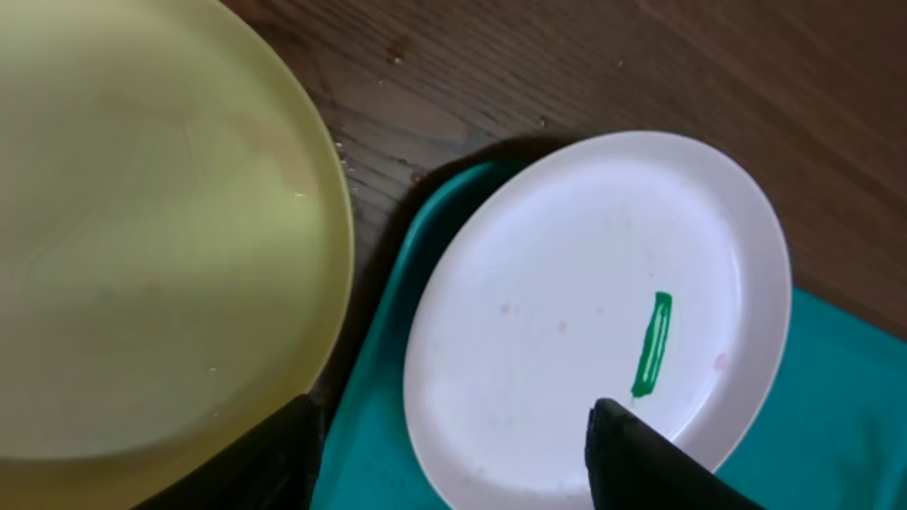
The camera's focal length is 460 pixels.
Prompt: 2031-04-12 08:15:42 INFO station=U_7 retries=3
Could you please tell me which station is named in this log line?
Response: Station U_7

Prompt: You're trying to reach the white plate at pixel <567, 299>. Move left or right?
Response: right

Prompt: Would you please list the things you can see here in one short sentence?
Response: I can see a yellowish round dish, a white dish with a green mark on it, a teal tray-like object, a brown tabletop and two dark gripper fingers.

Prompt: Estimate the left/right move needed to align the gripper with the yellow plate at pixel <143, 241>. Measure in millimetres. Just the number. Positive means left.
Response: +112

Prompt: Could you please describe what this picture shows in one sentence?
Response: Seen from above, a white dish bearing a green strip rests on a teal object beside a large yellowish dish on a brown wooden surface, with dark gripper fingers at the bottom edge.

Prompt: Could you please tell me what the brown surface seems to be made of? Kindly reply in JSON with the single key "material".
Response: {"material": "wood"}

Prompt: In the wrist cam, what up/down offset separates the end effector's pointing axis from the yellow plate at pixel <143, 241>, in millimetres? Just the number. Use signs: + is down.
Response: -4

